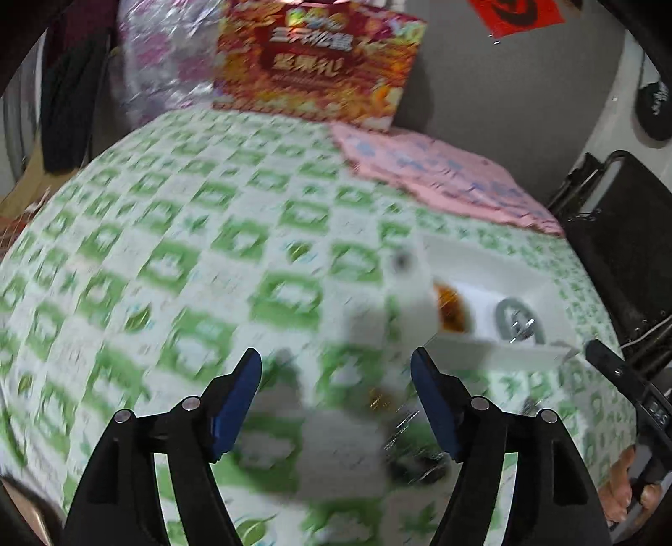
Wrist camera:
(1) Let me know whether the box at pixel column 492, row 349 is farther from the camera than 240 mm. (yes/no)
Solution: No.
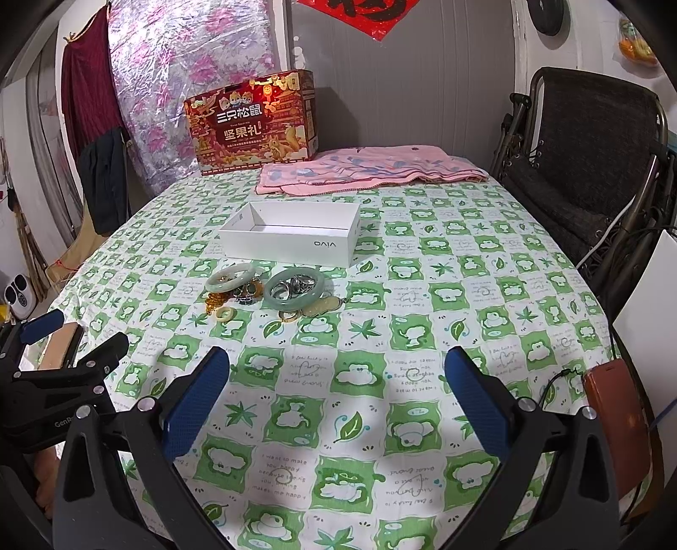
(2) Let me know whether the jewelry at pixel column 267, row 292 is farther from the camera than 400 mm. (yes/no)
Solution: No.
